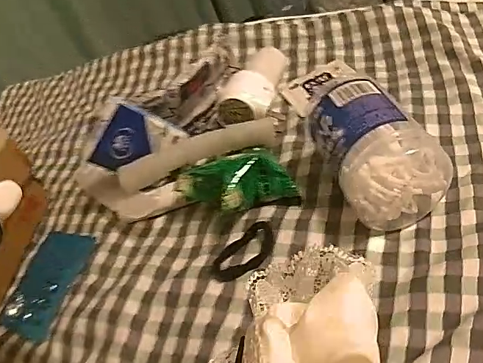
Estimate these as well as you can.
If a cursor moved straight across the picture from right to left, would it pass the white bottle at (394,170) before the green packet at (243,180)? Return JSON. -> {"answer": "yes"}
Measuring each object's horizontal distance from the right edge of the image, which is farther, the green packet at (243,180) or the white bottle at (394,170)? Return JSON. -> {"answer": "the green packet"}
